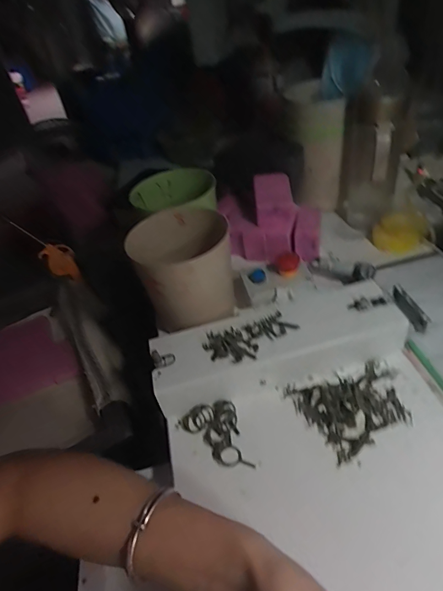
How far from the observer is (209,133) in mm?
827

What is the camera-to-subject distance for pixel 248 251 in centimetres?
54.7

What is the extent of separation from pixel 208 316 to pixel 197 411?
116mm

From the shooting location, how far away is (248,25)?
1.020 meters

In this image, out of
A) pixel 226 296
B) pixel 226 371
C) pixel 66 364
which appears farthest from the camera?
pixel 66 364

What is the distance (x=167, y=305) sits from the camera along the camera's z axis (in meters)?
0.446

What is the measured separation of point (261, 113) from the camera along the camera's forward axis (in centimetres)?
81.2

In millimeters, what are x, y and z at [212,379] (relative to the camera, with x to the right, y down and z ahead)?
(-8, 80, 372)

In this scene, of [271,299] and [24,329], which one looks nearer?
[271,299]

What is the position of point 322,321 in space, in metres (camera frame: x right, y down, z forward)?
(0.102, 0.027, 0.395)

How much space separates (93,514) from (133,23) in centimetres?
239.9

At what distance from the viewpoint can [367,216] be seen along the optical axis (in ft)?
1.979

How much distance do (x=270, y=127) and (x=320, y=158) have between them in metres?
0.291

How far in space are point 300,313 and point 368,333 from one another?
69mm

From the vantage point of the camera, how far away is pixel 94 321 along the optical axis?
695 mm

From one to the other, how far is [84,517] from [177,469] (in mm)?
102

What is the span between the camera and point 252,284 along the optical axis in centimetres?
47.1

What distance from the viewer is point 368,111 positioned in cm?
50.4

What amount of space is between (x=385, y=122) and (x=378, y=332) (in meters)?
0.279

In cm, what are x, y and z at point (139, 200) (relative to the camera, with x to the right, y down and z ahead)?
(-11.9, -13.6, 56.1)

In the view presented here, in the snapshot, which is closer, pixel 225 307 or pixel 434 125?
pixel 225 307

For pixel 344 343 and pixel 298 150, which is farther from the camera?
pixel 298 150

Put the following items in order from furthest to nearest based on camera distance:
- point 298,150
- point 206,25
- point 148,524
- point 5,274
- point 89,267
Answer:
point 5,274 > point 206,25 > point 89,267 > point 298,150 > point 148,524
